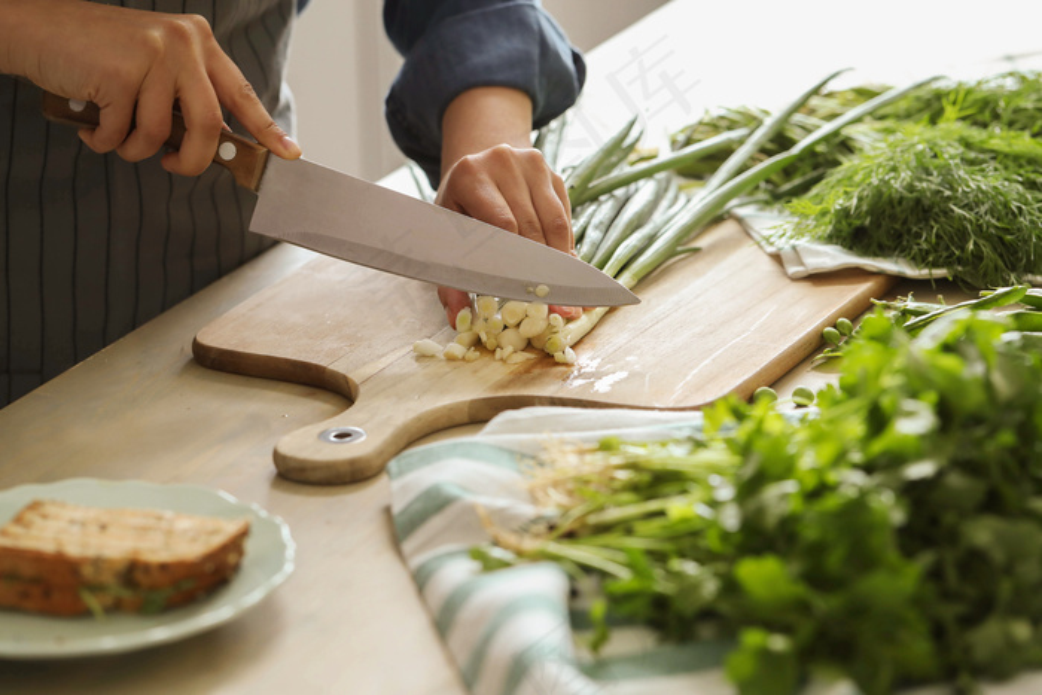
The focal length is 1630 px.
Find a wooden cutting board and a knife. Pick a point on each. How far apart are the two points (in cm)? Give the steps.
Wooden cutting board: pixel (617, 359), depth ≈ 82.7 cm
Knife: pixel (387, 225), depth ≈ 81.6 cm
Gap across the image ≈ 13.3 cm
Depth gap = 82.7 − 81.6 = 1.1 cm
Distance = √(gap across the image² + depth gap²) = √(13.3² + 1.1²) = 13.3 cm
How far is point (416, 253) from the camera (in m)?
0.820
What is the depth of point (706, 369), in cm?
80.7
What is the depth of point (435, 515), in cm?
67.1
